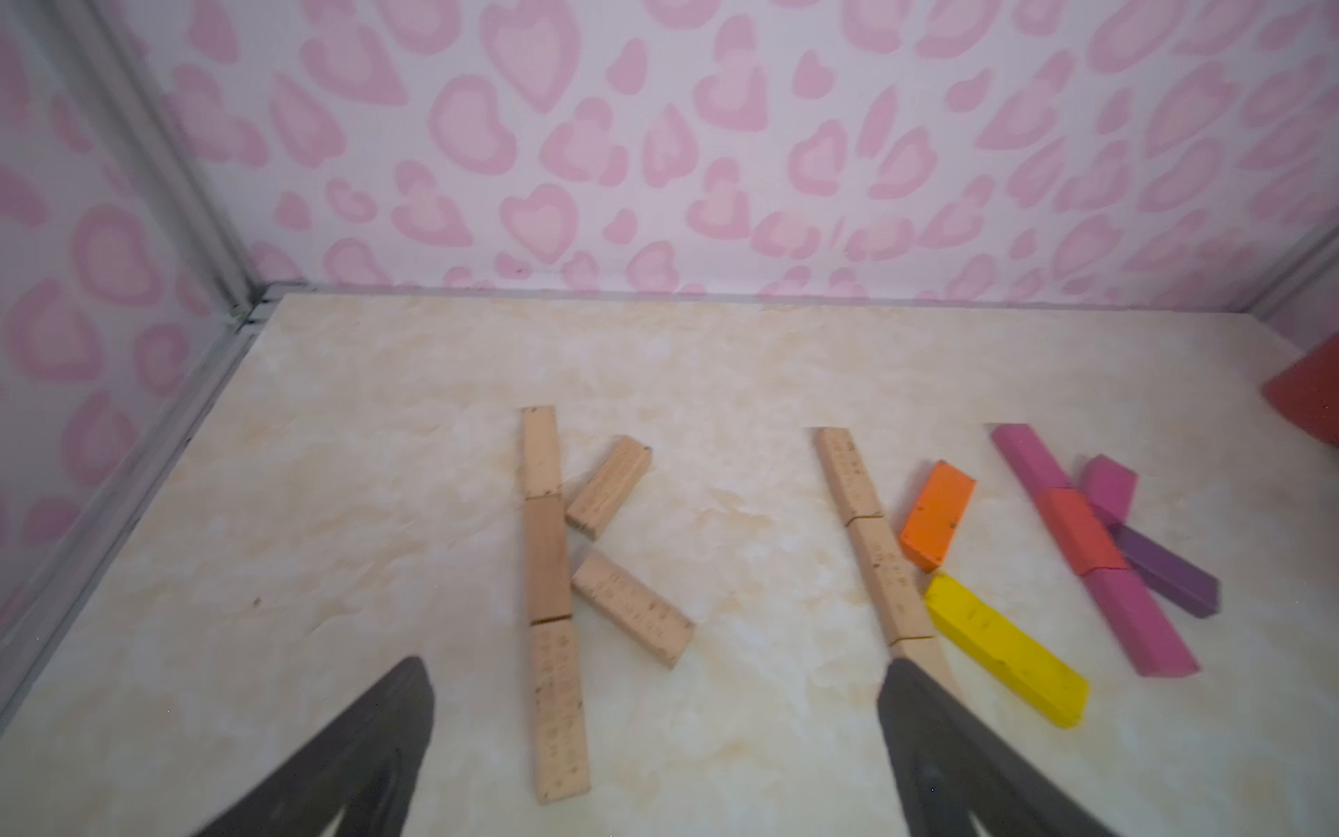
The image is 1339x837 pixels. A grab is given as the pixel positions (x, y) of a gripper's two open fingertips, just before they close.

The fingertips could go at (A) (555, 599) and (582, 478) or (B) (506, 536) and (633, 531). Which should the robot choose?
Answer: B

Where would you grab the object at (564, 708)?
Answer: [[510, 568], [621, 549]]

